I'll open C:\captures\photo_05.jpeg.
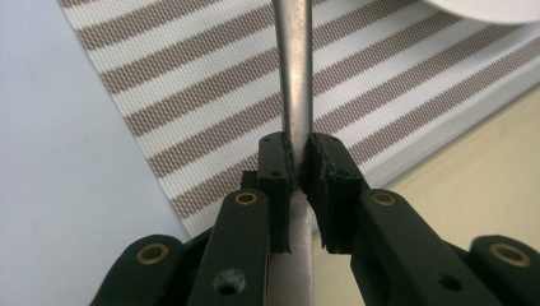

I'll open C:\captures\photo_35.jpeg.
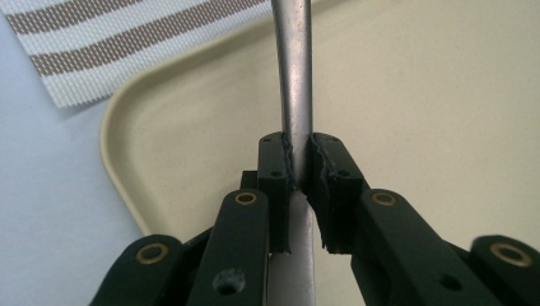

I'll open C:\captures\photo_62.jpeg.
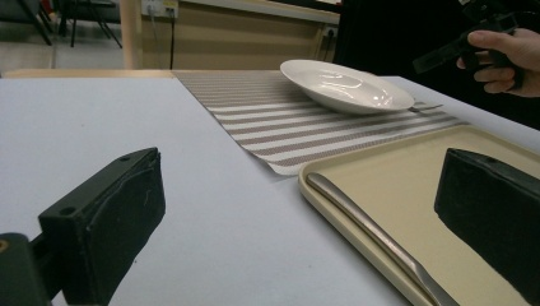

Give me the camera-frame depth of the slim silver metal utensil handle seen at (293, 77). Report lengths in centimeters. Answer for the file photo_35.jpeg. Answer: Around 9.4 cm.
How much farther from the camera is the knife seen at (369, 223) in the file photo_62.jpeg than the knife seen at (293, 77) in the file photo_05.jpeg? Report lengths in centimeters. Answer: 10.8 cm.
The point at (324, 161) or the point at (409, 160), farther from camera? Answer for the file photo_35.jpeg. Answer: The point at (409, 160).
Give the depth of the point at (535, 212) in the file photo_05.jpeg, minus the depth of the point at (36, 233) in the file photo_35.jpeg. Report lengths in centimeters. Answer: 6.3 cm.
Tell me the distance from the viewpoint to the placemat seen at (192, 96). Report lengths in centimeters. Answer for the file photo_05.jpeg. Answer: Around 14.0 cm.
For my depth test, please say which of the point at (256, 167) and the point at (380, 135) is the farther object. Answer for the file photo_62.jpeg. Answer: The point at (380, 135).
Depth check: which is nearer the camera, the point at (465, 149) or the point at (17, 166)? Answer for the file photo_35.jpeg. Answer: The point at (17, 166).
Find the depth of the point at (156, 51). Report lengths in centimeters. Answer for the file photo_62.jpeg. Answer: Around 146.2 cm.
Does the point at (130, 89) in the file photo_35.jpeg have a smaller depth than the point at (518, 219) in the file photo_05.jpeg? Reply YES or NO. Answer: YES.
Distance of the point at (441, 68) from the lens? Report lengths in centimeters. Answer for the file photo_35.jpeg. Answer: Around 17.7 cm.
